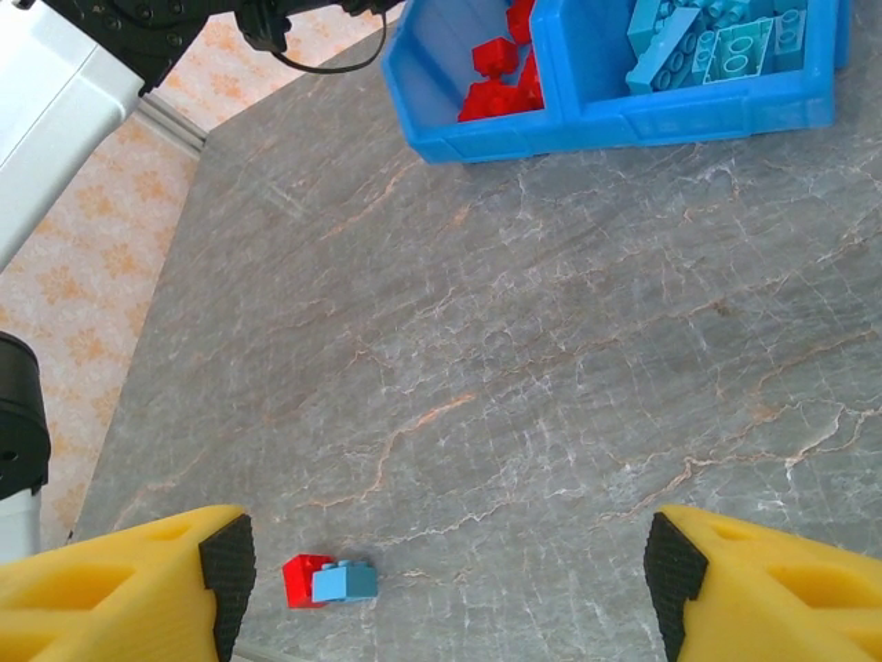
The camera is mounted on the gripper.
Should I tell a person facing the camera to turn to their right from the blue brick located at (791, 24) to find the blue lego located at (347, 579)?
Yes.
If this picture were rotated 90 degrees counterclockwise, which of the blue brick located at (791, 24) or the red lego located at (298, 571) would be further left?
The blue brick.
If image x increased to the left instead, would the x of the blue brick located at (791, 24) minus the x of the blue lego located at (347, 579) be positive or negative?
Negative.
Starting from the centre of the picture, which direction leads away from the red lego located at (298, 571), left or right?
Right.
